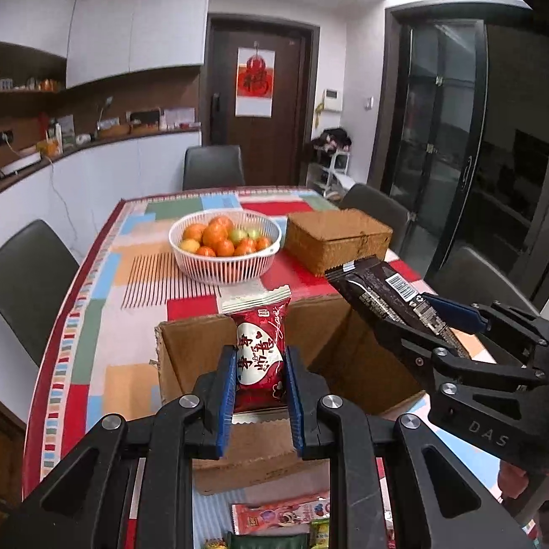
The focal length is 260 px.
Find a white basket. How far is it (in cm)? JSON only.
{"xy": [205, 269], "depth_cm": 50.3}
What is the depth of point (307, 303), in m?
0.278
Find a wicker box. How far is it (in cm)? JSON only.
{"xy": [327, 239], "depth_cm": 52.7}
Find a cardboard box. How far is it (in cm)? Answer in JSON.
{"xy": [339, 347], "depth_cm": 34.8}
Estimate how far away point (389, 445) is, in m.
0.062
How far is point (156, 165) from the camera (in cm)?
160.9
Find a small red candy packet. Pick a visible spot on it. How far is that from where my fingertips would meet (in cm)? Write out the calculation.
Where the fingertips would meet: pixel (260, 355), depth ≈ 13.1 cm
Small red candy packet: pixel (259, 315), depth ≈ 12.3 cm
Forward = object depth − fingertip depth = 12.3 − 13.1 = -0.8 cm
Right of the fingertips ≈ 0.0 cm
Down from the fingertips ≈ -2.1 cm
Distance = √(forward² + right² + down²) = √((-0.8)² + 0.0² + (-2.1)²) = 2.2 cm
